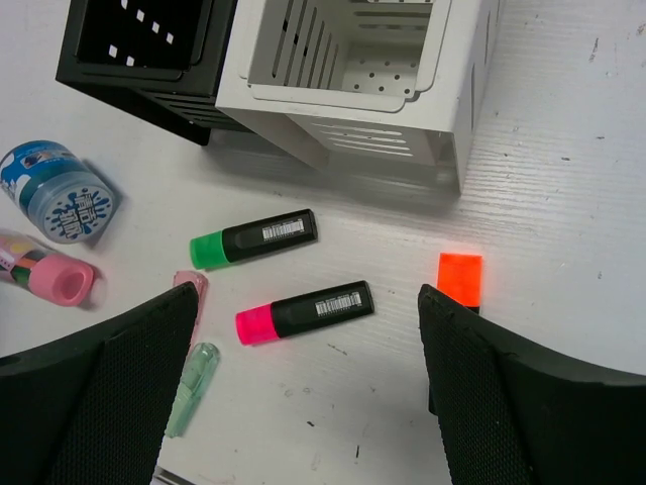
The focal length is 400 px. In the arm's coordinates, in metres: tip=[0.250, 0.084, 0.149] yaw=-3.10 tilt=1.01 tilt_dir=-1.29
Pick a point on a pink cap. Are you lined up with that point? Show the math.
Pink cap: at (62, 278)
Where the gripper would land if lowered vertically: (382, 287)
Gap right in the picture ≈ -0.272 m
Gap up in the picture ≈ 0.003 m
Picture right, in the arm's axes = (cos(yaw), sin(yaw)) = (cos(-3.10), sin(-3.10)) = (-0.999, -0.042)
Picture up, in the arm's axes = (-sin(yaw), cos(yaw)) = (0.042, -0.999)
Move = gap right × picture right + gap up × picture up = -0.272 × (-0.999, -0.042) + 0.003 × (0.042, -0.999) = (0.272, 0.008) m
Target = tip + move = (0.250, 0.084) + (0.272, 0.008) = (0.522, 0.092) m
Length of the move = √(0.272² + 0.008²) = 0.272 m
Lined up (within 0.02 m)? 0.272 ≥ 0.02, so no
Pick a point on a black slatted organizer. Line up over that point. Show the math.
Black slatted organizer: at (144, 56)
Where the gripper would land if lowered vertically: (382, 287)
Gap right in the picture ≈ -0.134 m
Gap up in the picture ≈ 0.146 m
Picture right, in the arm's axes = (cos(yaw), sin(yaw)) = (cos(-3.10), sin(-3.10)) = (-0.999, -0.042)
Picture up, in the arm's axes = (-sin(yaw), cos(yaw)) = (0.042, -0.999)
Move = gap right × picture right + gap up × picture up = -0.134 × (-0.999, -0.042) + 0.146 × (0.042, -0.999) = (0.140, -0.140) m
Target = tip + move = (0.250, 0.084) + (0.140, -0.140) = (0.390, -0.056) m
Length of the move = √(0.140² + (-0.140)²) = 0.198 m
Lined up before the move (within 0.02 m)? 0.198 ≥ 0.02, so no
